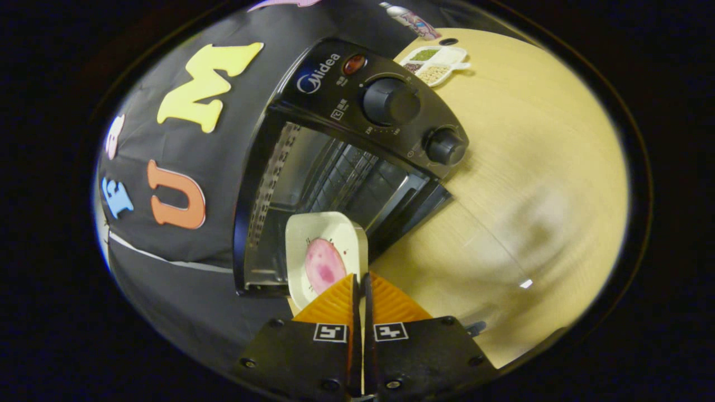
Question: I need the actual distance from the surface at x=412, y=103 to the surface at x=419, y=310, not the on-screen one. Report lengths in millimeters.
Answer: 136 millimeters

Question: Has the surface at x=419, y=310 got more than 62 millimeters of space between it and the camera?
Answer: yes

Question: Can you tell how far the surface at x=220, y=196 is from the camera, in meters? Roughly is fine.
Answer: 0.49 meters

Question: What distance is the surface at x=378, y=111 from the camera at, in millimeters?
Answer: 89 millimeters

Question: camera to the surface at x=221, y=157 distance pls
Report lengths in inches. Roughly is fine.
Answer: 17 inches

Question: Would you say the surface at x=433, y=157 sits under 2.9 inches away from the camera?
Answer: no

